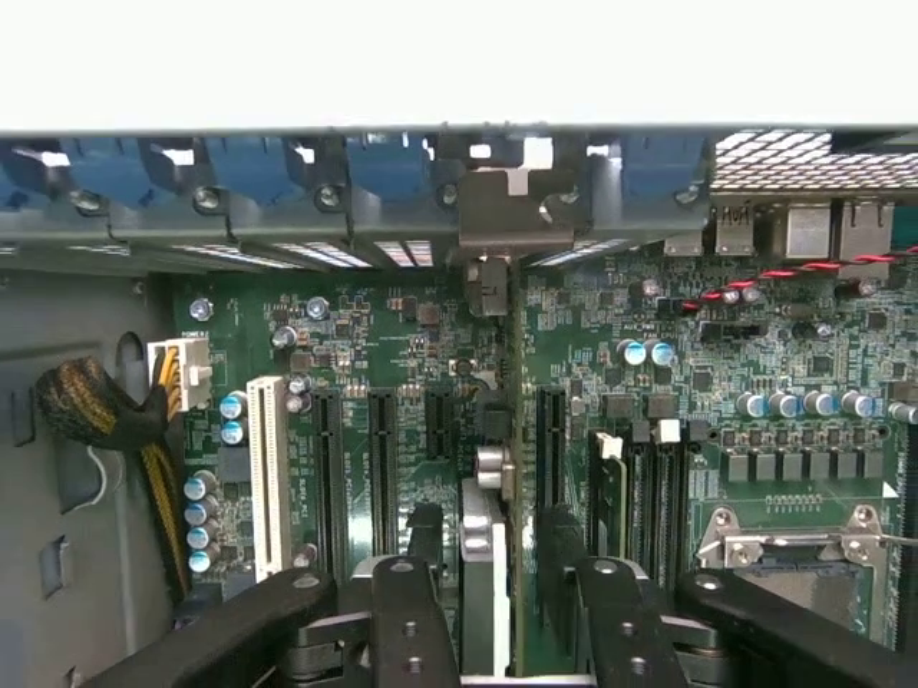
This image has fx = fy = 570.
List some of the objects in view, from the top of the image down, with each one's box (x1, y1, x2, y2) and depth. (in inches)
blue plastic clip: [347, 133, 432, 202], 3.3 in
blue plastic clip: [621, 133, 706, 199], 3.4 in
blue plastic clip: [205, 136, 307, 206], 3.3 in
blue plastic clip: [62, 138, 179, 209], 3.3 in
green circuit board: [174, 252, 918, 674], 8.3 in
white power connector: [148, 338, 212, 413], 7.4 in
blue silver capacitor: [644, 340, 676, 367], 8.1 in
blue silver capacitor: [617, 340, 647, 366], 8.1 in
black yellow cable bundle: [36, 348, 189, 602], 5.5 in
white expansion slot: [247, 376, 291, 582], 7.7 in
black expansion slot: [536, 386, 567, 513], 8.0 in
black expansion slot: [425, 387, 458, 460], 8.1 in
black expansion slot: [367, 388, 399, 556], 8.2 in
black expansion slot: [311, 390, 350, 585], 8.3 in
blue silver capacitor: [219, 391, 247, 420], 7.9 in
blue silver capacitor: [221, 420, 245, 446], 8.0 in
blue silver capacitor: [184, 470, 217, 500], 8.0 in
blue silver capacitor: [188, 543, 219, 573], 8.1 in

